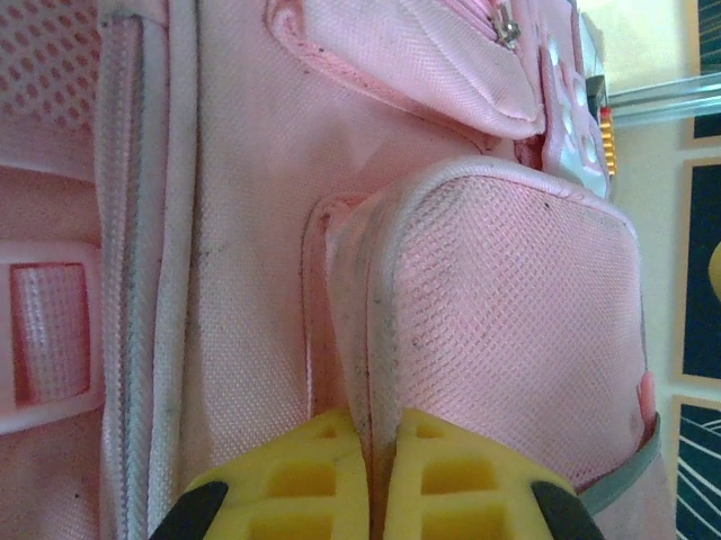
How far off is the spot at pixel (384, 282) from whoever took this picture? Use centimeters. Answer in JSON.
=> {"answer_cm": 8.6}
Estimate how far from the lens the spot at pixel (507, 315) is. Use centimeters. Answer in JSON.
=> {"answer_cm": 11.0}
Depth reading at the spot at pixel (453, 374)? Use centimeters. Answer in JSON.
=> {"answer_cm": 9.8}
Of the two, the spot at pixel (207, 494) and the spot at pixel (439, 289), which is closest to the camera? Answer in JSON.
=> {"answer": "spot at pixel (207, 494)"}
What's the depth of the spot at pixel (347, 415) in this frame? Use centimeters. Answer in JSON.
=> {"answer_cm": 8.9}
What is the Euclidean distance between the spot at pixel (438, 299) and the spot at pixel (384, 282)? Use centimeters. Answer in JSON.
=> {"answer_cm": 1.6}
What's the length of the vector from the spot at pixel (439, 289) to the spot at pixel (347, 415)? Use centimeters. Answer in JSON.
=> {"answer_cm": 3.2}
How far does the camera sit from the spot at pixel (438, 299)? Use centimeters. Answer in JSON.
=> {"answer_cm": 9.6}
